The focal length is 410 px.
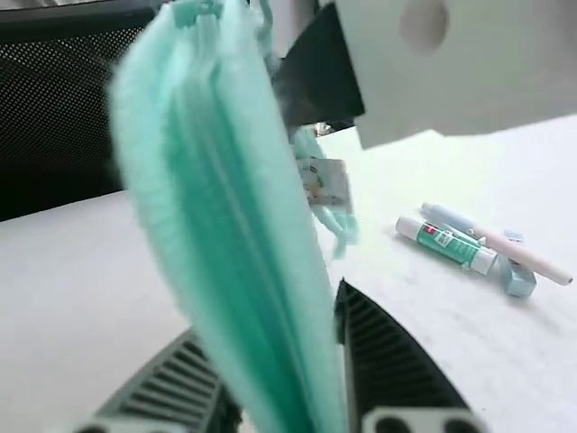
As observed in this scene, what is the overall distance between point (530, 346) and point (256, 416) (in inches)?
7.84

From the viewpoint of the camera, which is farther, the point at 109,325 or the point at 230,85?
the point at 109,325

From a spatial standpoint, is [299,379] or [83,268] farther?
[83,268]

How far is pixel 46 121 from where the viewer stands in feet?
1.596

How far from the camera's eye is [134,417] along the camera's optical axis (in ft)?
0.349

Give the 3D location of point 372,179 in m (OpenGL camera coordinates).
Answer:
(0.080, 0.038, -0.391)

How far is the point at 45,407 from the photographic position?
0.238 metres

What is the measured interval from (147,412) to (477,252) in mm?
261

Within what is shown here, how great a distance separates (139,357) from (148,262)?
0.088 m

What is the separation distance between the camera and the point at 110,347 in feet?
0.877

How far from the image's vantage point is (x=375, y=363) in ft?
0.411

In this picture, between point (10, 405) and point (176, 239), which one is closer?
point (176, 239)

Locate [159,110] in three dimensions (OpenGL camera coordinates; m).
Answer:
(-0.038, 0.031, -0.119)

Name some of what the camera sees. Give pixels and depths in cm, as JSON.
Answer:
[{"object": "pouch", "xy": [225, 234], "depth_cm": 12.0}, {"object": "glue stick", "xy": [446, 244], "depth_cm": 31.1}]

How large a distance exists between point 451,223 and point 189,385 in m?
0.269

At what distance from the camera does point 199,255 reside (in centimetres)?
11.7

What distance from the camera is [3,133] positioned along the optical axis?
0.475 m

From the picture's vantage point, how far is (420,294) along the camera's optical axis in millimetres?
280
